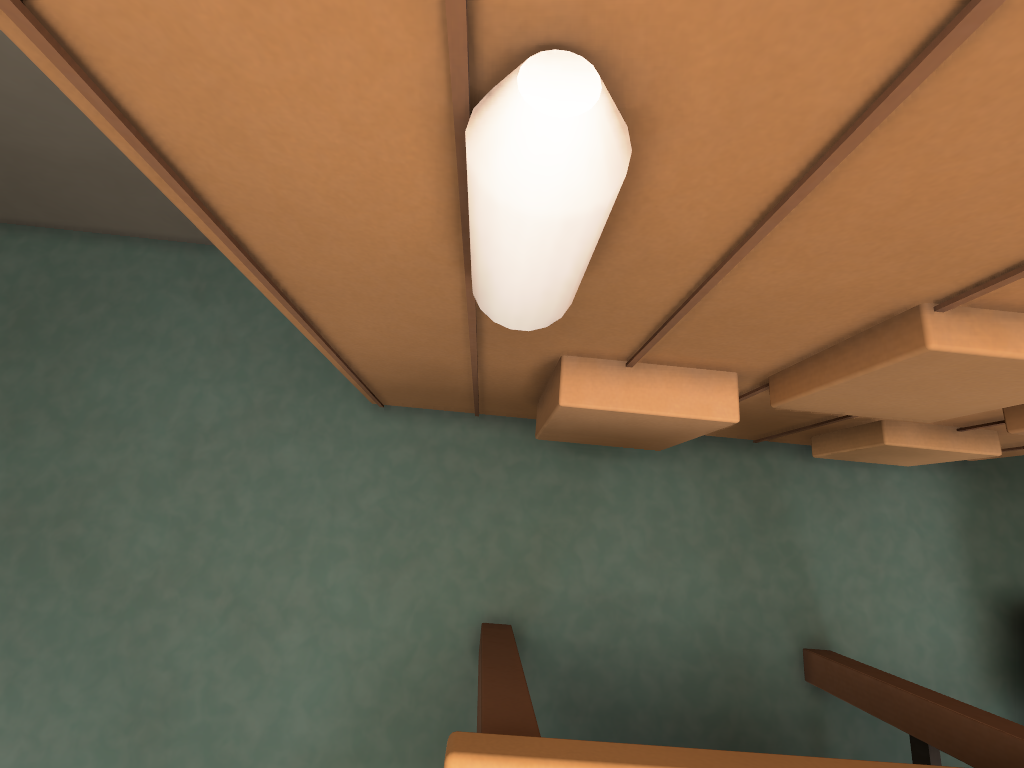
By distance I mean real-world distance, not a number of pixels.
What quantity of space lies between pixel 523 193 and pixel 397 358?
60.1cm

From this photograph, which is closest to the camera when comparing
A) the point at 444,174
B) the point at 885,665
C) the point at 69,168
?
the point at 444,174

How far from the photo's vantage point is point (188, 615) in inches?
42.34

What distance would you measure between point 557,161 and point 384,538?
106.5 centimetres

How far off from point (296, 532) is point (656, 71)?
117.3 centimetres

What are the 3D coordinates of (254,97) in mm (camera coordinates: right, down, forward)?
(-167, -185, 310)

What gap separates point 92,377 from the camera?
1.201 m

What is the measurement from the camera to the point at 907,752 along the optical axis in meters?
1.090

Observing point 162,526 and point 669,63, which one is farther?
point 162,526

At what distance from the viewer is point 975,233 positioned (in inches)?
14.95

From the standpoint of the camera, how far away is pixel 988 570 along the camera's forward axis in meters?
1.209

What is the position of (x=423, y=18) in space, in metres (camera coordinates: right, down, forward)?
(-0.046, -0.191, 0.251)

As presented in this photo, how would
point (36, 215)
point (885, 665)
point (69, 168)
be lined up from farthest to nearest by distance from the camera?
point (36, 215), point (885, 665), point (69, 168)

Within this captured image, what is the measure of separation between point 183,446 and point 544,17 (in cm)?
128.1

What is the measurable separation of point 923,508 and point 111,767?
77.48 inches

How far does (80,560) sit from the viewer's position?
1.091m

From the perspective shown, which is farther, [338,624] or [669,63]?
[338,624]

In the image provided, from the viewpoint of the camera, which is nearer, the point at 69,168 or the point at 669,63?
the point at 669,63

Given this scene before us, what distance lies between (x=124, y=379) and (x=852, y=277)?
1.500 m

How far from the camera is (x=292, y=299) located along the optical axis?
2.036 feet

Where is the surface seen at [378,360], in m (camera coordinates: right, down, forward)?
(-0.236, -0.042, 0.849)

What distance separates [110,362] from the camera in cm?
121.4

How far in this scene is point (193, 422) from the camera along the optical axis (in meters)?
1.187
